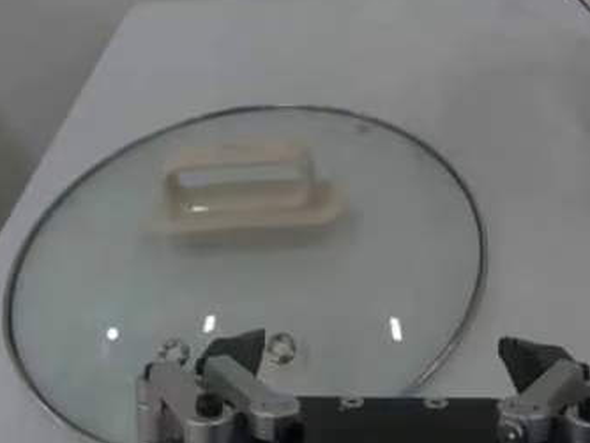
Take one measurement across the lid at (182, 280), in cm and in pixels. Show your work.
Actual size ≈ 26.9 cm
Edges: (5, 320), (478, 215)
Size in the image = √((478 − 5)² + (320 − 215)²) = 485 px
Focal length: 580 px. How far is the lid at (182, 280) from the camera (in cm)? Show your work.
Depth = focal length × actual size / size in the image = 580 × 26.9 / 485 = 32.2 cm
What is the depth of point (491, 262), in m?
0.328
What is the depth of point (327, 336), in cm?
29.2
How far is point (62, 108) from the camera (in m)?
0.684
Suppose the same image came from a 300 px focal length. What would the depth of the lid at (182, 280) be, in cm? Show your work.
Depth = focal length × actual size / size in the image = 300 × 26.9 / 485 = 16.6 cm
